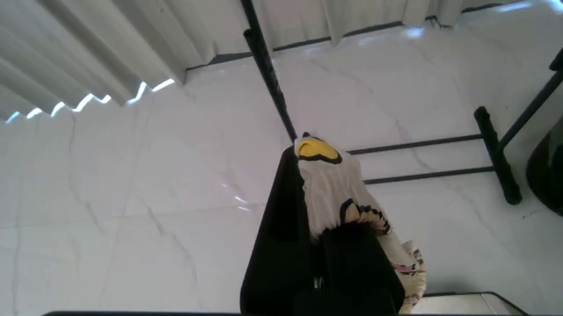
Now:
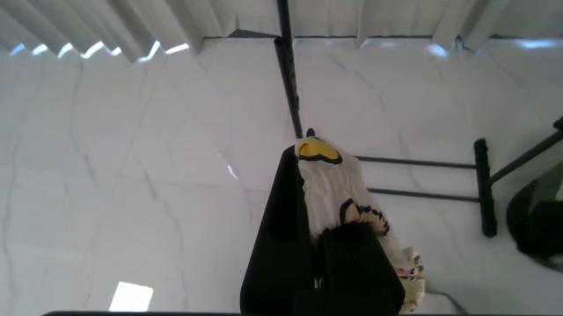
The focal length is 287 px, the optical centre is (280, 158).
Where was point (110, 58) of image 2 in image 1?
[101, 106]
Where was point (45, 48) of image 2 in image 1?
[38, 111]
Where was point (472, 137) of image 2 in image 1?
[470, 108]
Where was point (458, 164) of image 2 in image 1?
[463, 137]
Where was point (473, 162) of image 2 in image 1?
[478, 132]
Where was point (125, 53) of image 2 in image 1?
[114, 98]
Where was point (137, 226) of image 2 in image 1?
[147, 265]
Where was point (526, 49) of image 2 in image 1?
[501, 16]
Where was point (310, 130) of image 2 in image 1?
[306, 133]
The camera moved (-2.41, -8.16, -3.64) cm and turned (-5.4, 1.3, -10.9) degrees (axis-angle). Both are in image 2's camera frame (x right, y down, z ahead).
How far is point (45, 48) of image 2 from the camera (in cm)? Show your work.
In image 1: (38, 111)
Lens distortion: small
Corrected for the turn = (38, 111) rotated by (5.4, -1.3, 10.9) degrees = (36, 33)
Parallax in y = 33 - 48 = -15 px
Pixels from centre = 33 - 158 = -125 px
Depth = (focal length * move down - pixels from centre * move ahead) / parallax = (287 * (-8.16) - (-125) * (-3.64)) / (-15) = (-2341.92 - 455) / (-15) = -2796.92 / (-15) = 186.5 cm
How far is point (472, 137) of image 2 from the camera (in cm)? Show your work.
In image 1: (470, 108)
Lens distortion: small
Corrected for the turn = (470, 108) rotated by (5.4, -1.3, 10.9) degrees = (472, 117)
Parallax in y = 117 - 137 = -20 px
Pixels from centre = 117 - 158 = -41 px
Depth = (focal length * move down - pixels from centre * move ahead) / parallax = (287 * (-8.16) - (-41) * (-3.64)) / (-20) = (-2341.92 - 149.24) / (-20) = -2491.16 / (-20) = 124.6 cm
